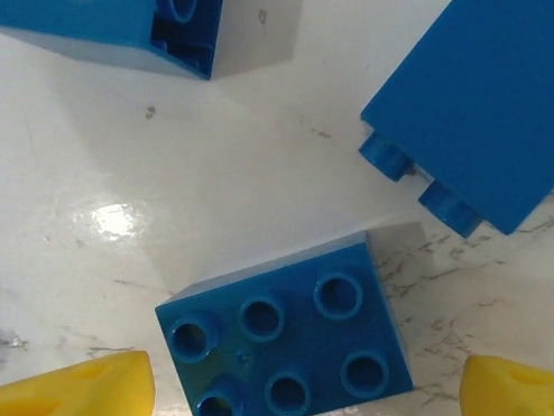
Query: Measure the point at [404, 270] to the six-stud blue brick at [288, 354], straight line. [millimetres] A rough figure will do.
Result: About 34 mm
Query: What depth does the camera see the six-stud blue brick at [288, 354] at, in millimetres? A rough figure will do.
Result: About 88 mm
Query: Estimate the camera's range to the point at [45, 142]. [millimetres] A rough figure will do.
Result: About 120 mm
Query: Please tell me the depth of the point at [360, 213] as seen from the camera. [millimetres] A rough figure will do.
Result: About 104 mm
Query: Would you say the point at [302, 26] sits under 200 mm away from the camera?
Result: Yes
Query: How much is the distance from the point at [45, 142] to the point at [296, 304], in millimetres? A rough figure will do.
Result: About 82 mm
